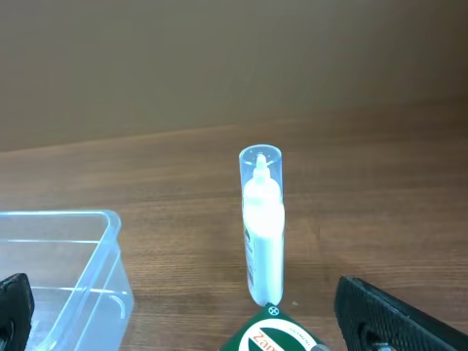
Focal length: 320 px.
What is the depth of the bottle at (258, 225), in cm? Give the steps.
Actual span: about 2.8 cm
Opposite edges: (243, 226), (283, 224)
Span in the image = sqrt((283 - 243)^2 + (226 - 224)^2) = 40 px
Distance = focal length * actual span / span in the image = 320 * 2.8 / 40 = 22.4 cm
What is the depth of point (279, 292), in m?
0.266
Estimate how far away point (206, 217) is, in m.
0.388
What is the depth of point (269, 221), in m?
0.216
